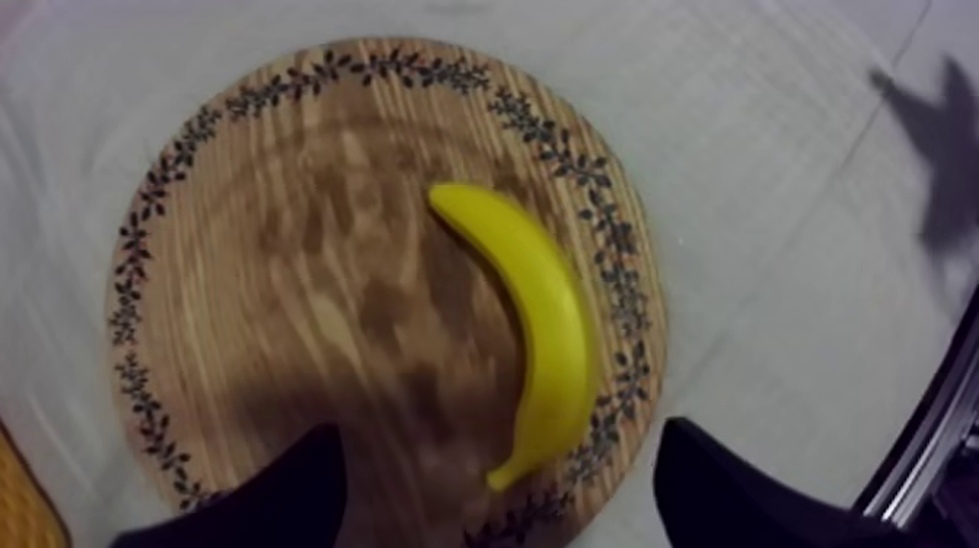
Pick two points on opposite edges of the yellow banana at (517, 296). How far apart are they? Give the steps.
Real size ≈ 14.1 cm
Edge pixels: (496, 192), (551, 458)
Size in the image = √((551 - 496)² + (458 - 192)²) = 272 px
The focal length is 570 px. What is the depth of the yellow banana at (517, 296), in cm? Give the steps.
Depth = focal length × real size / size in the image = 570 × 14.1 / 272 = 29.5 cm
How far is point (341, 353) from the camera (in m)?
0.300
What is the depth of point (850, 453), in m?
0.279
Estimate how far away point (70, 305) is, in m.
0.310
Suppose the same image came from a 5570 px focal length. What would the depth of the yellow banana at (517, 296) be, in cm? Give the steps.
Depth = focal length × real size / size in the image = 5570 × 14.1 / 272 = 288.7 cm
